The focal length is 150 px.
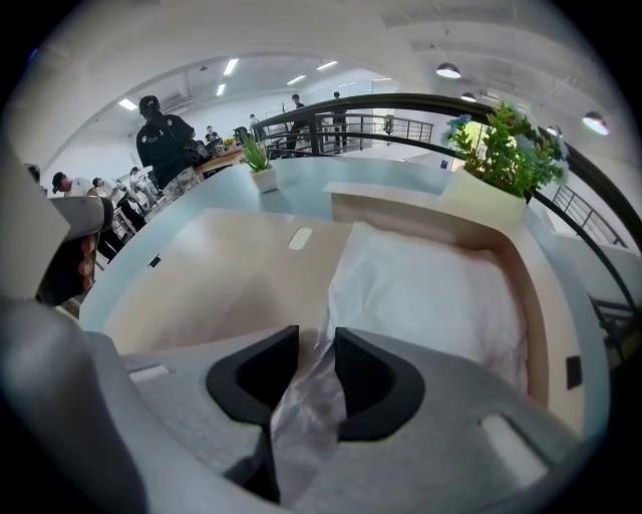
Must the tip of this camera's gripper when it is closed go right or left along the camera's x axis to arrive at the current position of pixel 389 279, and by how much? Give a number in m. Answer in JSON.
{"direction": "right", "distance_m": 0.075}

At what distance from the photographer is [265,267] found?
0.16m

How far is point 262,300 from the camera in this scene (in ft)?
0.44

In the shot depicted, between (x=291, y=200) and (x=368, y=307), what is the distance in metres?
0.22

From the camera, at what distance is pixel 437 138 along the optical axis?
4.09m

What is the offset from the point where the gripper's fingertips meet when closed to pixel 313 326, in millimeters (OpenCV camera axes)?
(4, 4, 8)

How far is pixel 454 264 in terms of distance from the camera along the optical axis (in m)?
0.13

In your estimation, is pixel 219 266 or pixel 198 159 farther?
pixel 198 159

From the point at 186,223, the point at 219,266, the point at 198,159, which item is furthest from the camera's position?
the point at 198,159

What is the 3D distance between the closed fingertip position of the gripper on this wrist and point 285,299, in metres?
0.04

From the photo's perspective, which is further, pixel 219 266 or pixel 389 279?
pixel 219 266

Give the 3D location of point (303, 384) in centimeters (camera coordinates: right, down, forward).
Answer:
(-0.9, 8.7, 8.5)

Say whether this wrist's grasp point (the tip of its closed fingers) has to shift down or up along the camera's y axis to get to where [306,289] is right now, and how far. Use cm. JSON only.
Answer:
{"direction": "up", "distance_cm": 2.2}

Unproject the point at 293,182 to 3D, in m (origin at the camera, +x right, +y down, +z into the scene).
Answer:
(-0.054, -0.167, 0.325)

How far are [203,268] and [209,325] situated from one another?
3.34 inches

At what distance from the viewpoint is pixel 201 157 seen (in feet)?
3.84

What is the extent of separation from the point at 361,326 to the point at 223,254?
18.5 cm

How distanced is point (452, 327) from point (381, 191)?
0.14 m

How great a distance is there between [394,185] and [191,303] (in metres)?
0.37

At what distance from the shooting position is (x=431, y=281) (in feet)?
0.41

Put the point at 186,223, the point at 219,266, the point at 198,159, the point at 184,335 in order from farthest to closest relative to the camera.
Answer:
the point at 198,159
the point at 186,223
the point at 219,266
the point at 184,335

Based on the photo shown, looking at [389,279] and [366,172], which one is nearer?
[389,279]

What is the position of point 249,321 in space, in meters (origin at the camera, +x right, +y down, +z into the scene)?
(-0.060, 0.058, 0.122)

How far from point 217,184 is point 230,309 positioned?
1.630 ft

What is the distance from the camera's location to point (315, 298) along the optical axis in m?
0.13

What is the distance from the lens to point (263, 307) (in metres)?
0.13

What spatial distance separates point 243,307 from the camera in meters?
0.13
